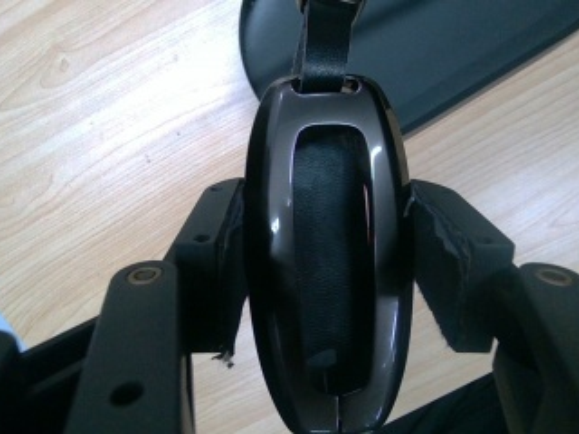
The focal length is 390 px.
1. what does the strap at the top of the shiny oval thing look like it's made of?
Leather or faux leather
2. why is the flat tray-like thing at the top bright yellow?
It isn't yellow, it's a dark grey or black colour.
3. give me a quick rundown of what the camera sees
A two-fingered black gripper has its fingers on either side of a glossy, dark oval object that looks like a key fob or its case, with a strap at the top. Below is a light wood-grain surface. Part of a dark, tray-like item with rounded corners sits at the top of the view.
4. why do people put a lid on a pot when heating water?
A lid traps heat and steam, so the water boils faster and uses less energy.
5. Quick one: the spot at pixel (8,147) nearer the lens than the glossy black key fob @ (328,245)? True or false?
false
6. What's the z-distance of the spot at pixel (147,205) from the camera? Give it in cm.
32.0 centimeters
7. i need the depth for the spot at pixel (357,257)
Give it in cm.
10.2 centimeters
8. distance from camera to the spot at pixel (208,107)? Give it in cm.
30.4 centimeters
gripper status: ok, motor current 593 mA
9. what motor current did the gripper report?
The gripper reported a motor current of 593 mA.
